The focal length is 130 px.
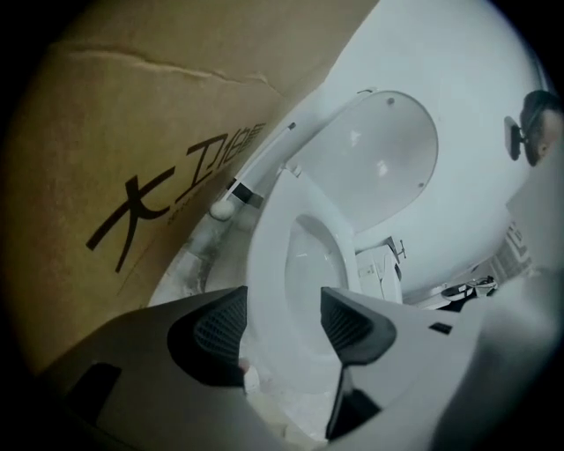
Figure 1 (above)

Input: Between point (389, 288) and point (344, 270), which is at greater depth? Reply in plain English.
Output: Point (389, 288).
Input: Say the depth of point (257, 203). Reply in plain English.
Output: 671 millimetres, roughly.
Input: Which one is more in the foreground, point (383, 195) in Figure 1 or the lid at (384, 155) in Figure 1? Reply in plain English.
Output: The lid at (384, 155) in Figure 1, I think.
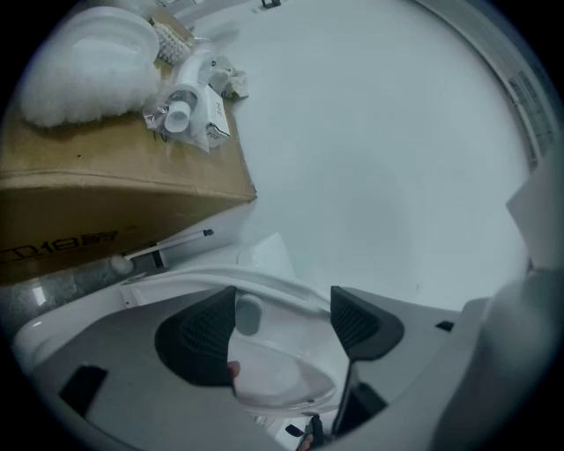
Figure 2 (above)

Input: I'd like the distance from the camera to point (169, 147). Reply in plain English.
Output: Close to 129 millimetres.
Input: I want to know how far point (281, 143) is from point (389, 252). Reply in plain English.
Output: Roughly 396 millimetres in a straight line.
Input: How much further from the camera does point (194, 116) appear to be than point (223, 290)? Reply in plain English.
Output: By about 55 millimetres.
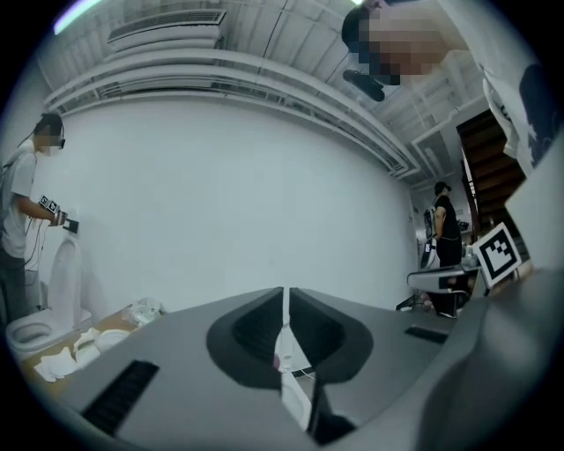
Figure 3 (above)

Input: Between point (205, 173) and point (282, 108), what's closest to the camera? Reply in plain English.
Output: Closer: point (205, 173)
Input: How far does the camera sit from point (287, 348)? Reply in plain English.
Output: About 578 millimetres.
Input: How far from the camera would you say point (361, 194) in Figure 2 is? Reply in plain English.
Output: Point (361, 194) in Figure 2 sits about 288 millimetres away.
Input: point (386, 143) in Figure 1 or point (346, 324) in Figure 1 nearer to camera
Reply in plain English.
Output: Point (346, 324) in Figure 1, by the look of it.
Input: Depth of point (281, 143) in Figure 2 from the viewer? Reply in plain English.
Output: Close to 312 millimetres.
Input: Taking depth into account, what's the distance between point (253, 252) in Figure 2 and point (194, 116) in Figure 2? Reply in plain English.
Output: Estimated: 202 millimetres.
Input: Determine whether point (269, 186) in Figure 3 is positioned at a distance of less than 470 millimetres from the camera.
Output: No.
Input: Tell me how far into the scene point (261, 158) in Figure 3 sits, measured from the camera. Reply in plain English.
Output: The depth is 1023 millimetres.
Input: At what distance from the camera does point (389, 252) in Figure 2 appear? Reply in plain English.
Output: 288 millimetres.
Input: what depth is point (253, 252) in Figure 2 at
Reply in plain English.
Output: It's 142 millimetres away.
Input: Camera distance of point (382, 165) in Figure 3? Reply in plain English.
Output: Around 1842 millimetres.
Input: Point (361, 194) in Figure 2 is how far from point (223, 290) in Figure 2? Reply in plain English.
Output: Roughly 332 millimetres.
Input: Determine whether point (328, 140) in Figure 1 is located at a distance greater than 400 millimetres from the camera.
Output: No.
